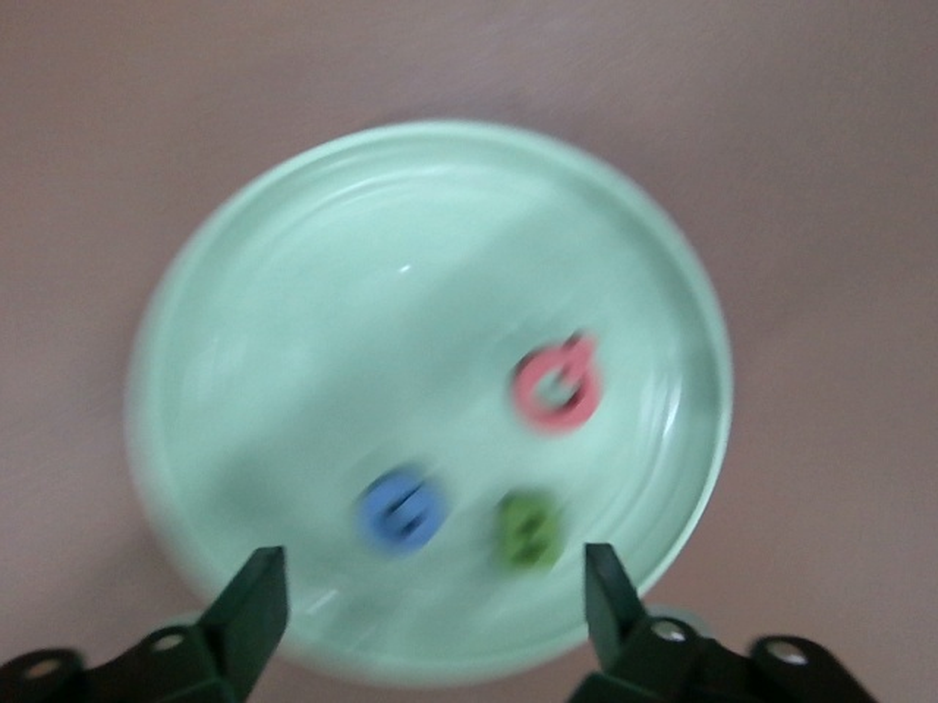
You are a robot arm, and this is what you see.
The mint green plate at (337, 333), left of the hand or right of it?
Confirmed: left.

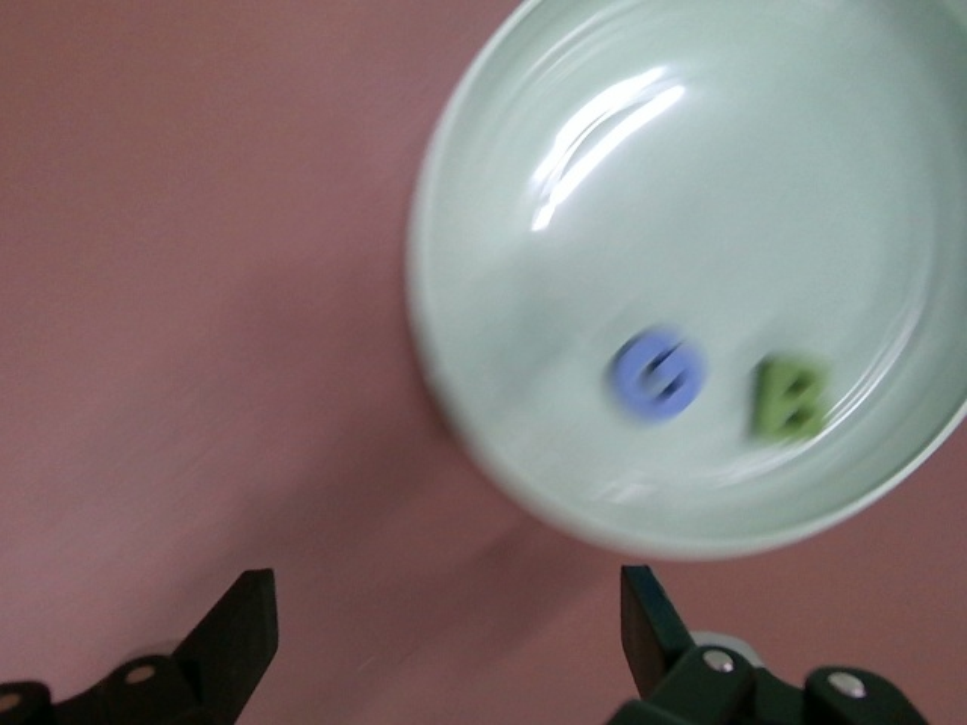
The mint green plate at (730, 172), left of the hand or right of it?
Confirmed: right.

